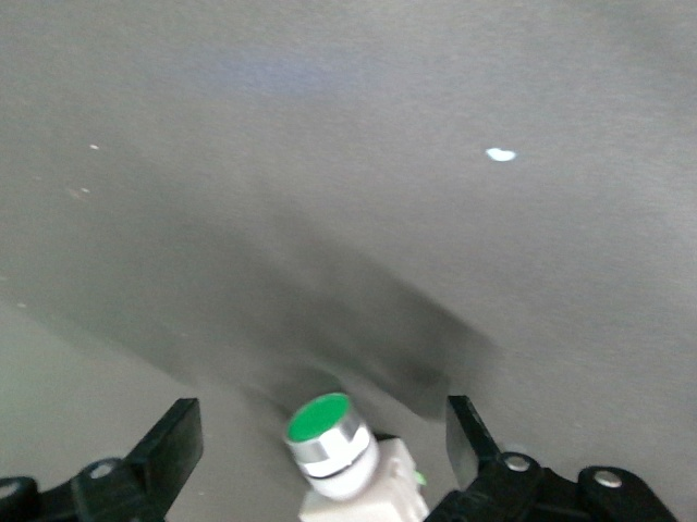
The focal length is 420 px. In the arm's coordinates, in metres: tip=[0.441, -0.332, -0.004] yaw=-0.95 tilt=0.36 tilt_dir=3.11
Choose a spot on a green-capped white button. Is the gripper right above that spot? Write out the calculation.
Green-capped white button: at (328, 430)
Going straight down, the gripper lands at: (325, 424)
Gap right in the image ~ 0.007 m
Gap up in the image ~ 0.016 m
Image right, in the arm's axes = (cos(yaw), sin(yaw)) = (cos(-0.95), sin(-0.95)) = (0.582, -0.813)
Image up, in the arm's axes = (-sin(yaw), cos(yaw)) = (0.813, 0.582)
Move = gap right * image right + gap up * image up = 0.007 * (0.582, -0.813) + 0.016 * (0.813, 0.582) = (0.017, 0.004) m
New position = tip + move = (0.441, -0.332) + (0.017, 0.004) = (0.458, -0.328) m
Length of the move = sqrt(0.017**2 + 0.004**2) = 0.017 m
Lined up (within 0.02 m)? 0.017 < 0.02, so yes
